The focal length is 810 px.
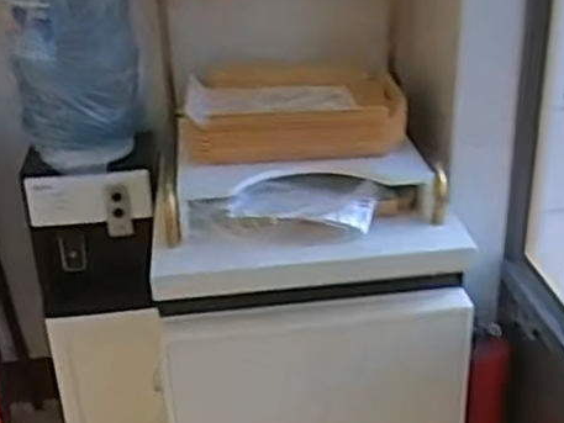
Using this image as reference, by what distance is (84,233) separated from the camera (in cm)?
175.0

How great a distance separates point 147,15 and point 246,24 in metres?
0.207

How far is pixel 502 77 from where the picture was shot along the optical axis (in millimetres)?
1549

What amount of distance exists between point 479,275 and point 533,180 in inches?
9.20

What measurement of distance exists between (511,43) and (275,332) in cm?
71.3

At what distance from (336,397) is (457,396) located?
24.1 centimetres

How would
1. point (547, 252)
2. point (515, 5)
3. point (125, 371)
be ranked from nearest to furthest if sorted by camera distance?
point (515, 5), point (547, 252), point (125, 371)

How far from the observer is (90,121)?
1.651 metres

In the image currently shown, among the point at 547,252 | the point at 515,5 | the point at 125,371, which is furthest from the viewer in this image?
the point at 125,371

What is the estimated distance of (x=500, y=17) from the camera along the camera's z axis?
1503 millimetres

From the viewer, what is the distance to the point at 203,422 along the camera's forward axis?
1.599 m

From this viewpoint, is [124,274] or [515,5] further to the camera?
[124,274]

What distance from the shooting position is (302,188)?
5.070ft

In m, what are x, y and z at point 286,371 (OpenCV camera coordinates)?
(0.010, 0.315, 1.599)

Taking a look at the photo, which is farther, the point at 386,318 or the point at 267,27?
the point at 267,27

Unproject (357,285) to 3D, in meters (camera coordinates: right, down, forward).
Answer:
(0.143, 0.141, 1.537)

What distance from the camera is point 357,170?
152.5 centimetres

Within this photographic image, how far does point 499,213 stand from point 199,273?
0.629 meters

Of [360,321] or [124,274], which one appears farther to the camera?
[124,274]

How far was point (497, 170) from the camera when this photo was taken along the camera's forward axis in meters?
1.616

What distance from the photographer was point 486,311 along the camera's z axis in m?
1.730

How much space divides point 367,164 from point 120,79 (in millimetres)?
522

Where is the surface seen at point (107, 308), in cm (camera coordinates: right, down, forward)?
(-37.6, 21.2, 181.1)
